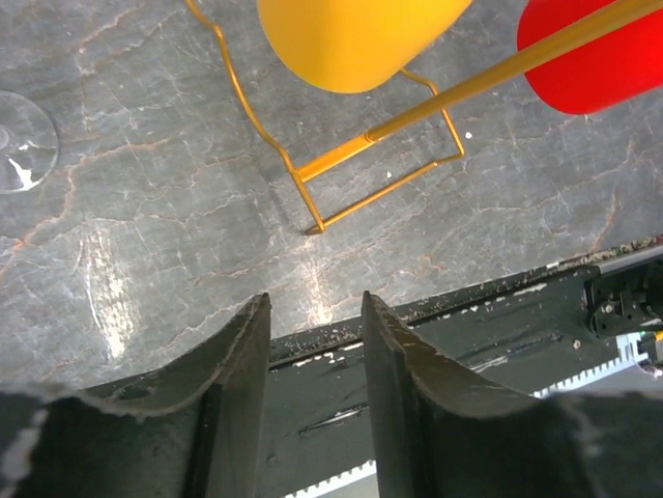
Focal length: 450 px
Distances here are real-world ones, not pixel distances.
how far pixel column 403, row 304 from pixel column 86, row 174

approx 29.8 centimeters

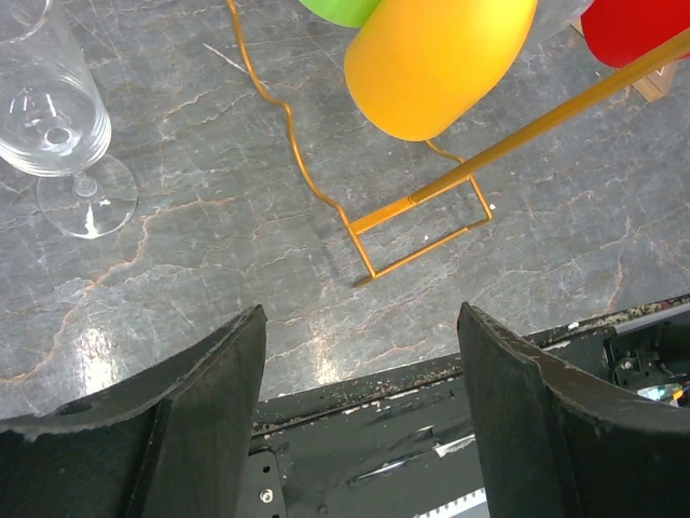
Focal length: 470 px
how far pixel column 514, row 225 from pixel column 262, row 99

approx 31.0 centimeters

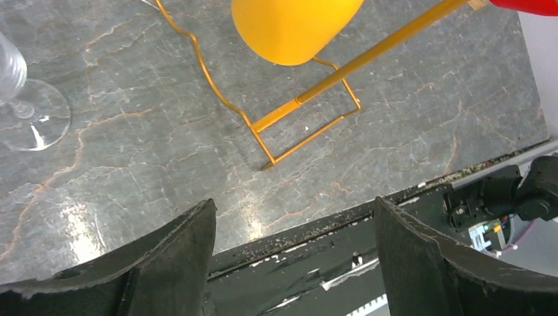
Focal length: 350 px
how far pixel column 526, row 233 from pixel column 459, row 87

approx 30.5 centimeters

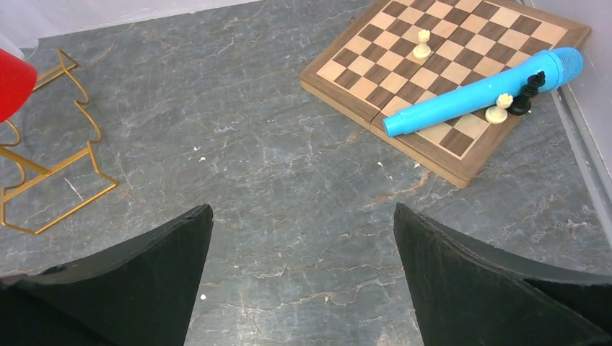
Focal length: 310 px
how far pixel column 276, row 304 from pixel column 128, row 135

approx 38.7 centimeters

